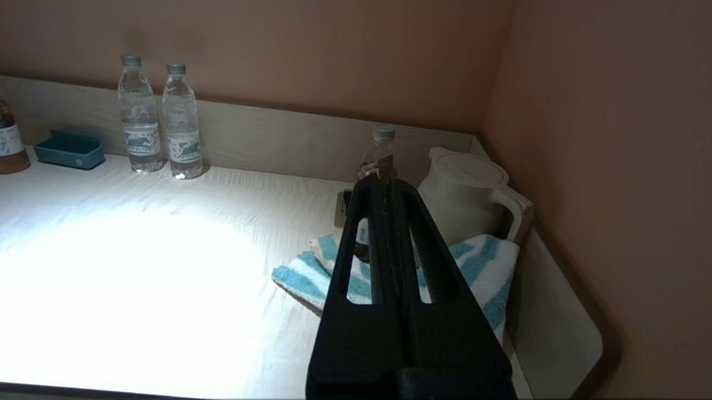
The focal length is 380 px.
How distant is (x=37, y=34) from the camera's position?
0.745m

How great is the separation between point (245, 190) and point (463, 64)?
1.660ft

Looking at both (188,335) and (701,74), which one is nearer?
(701,74)

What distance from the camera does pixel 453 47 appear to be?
0.714 metres

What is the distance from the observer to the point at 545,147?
53.0 centimetres

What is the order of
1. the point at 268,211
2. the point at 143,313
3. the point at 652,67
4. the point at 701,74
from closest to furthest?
the point at 701,74
the point at 652,67
the point at 143,313
the point at 268,211

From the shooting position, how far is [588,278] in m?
0.413

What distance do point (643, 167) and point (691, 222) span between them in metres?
0.074

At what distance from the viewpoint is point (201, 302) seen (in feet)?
1.721

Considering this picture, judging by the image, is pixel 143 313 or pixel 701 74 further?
pixel 143 313

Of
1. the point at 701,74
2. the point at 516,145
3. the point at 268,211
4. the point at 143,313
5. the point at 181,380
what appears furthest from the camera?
the point at 268,211

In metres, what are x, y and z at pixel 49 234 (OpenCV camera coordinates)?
(-0.497, 0.056, 0.602)

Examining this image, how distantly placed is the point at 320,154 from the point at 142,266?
0.409 meters

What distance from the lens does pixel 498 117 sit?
710 millimetres

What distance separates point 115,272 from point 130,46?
0.469 metres

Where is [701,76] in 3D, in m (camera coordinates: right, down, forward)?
(0.289, -0.103, 0.311)

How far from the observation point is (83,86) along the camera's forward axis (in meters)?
0.768

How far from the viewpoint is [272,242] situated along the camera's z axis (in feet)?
2.134

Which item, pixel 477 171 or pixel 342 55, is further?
pixel 342 55

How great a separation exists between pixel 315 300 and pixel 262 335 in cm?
8.5

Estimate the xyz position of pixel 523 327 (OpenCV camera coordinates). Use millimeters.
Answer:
(226, 174, 503)

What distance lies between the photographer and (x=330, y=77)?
76.0 centimetres

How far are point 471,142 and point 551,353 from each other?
47.2cm
